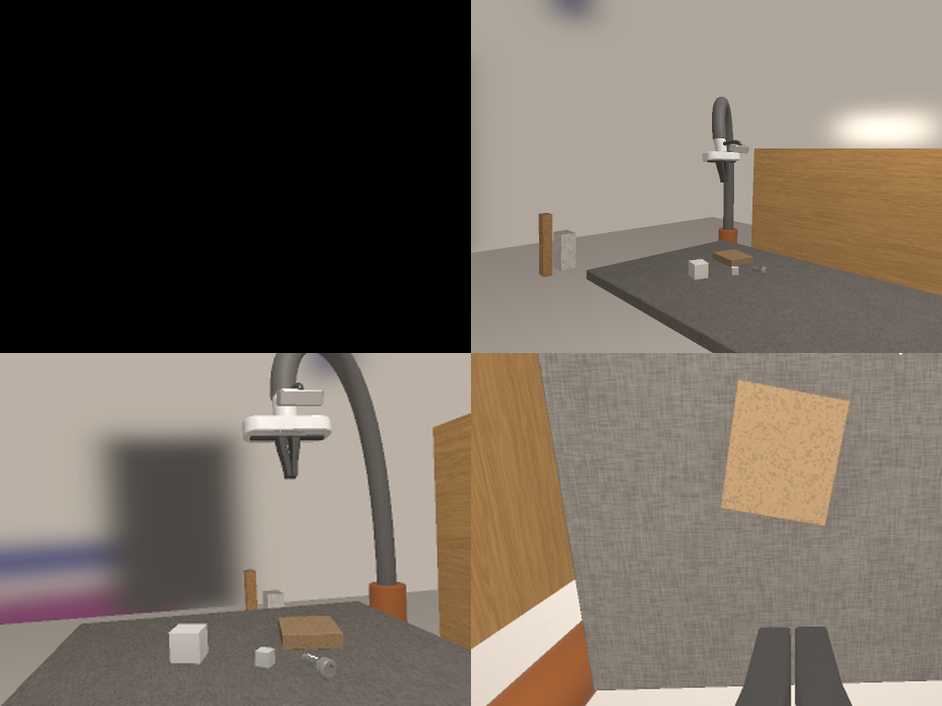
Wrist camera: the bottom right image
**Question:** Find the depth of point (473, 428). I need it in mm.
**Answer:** Looks like 638 mm.

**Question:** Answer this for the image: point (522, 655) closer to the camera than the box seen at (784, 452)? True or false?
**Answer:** false

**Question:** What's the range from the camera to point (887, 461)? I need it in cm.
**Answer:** Estimated at 34 cm.

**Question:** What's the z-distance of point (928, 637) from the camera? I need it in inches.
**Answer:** 15 in or so.

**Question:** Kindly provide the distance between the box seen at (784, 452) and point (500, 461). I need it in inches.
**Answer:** Estimated: 19 in.

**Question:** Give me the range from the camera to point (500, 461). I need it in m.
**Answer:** 0.68 m or so.

